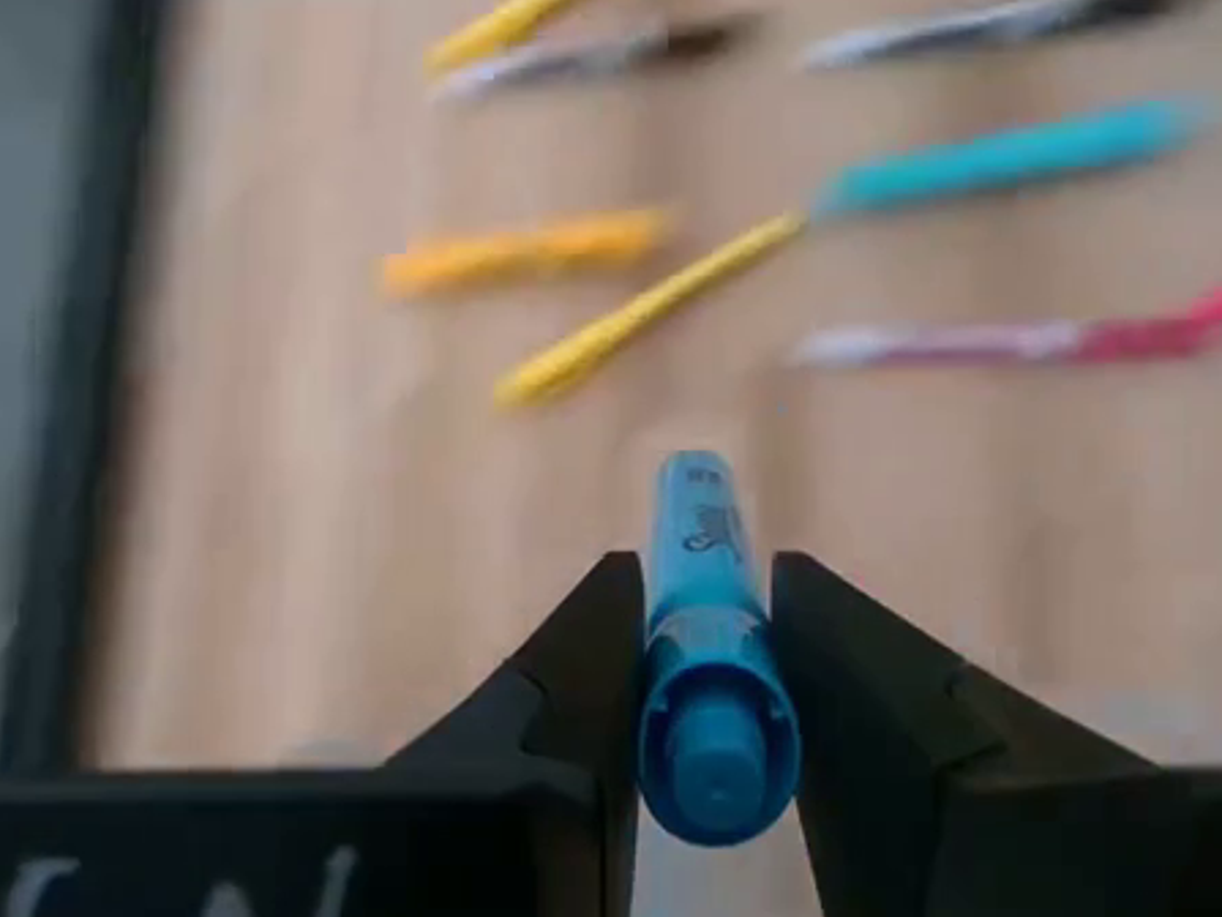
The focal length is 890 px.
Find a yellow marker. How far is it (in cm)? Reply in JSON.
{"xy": [560, 367], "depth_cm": 35.7}
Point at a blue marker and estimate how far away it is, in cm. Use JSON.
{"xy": [718, 735], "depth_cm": 8.3}
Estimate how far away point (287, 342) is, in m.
0.403
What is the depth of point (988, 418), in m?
0.316
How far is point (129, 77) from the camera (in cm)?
44.0
